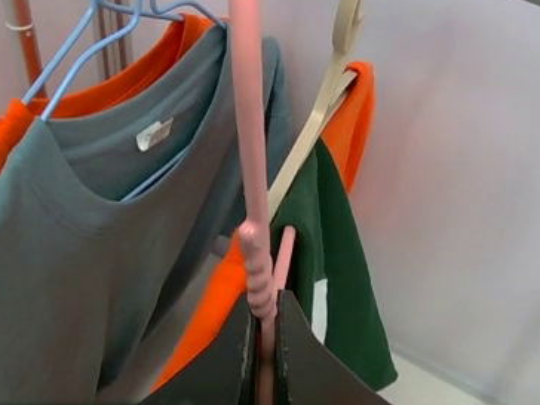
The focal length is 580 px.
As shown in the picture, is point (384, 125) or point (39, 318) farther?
point (384, 125)

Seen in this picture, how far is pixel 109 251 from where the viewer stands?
406 mm

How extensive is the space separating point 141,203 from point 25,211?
11.4 centimetres

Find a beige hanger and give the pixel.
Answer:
[350,36]

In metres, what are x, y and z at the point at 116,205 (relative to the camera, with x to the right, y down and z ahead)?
(-0.103, 0.002, 0.390)

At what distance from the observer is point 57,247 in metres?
0.347

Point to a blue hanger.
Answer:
(113,6)

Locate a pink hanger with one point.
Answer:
(247, 95)

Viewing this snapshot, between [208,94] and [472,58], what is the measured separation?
226 millimetres

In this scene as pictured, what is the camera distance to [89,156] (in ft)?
1.169

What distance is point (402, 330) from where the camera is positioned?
72.4 centimetres

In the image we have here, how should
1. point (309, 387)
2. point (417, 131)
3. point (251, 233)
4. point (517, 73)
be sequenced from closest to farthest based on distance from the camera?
point (309, 387) < point (251, 233) < point (517, 73) < point (417, 131)

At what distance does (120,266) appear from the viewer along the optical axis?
17.10 inches

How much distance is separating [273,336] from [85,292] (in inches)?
12.49

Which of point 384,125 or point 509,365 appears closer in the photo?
point 384,125

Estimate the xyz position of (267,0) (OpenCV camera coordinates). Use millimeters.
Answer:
(-2, -195, 571)

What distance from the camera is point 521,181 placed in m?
0.532

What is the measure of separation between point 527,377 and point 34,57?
0.615 meters

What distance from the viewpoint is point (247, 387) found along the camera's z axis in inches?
3.37

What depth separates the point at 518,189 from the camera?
53.6 centimetres
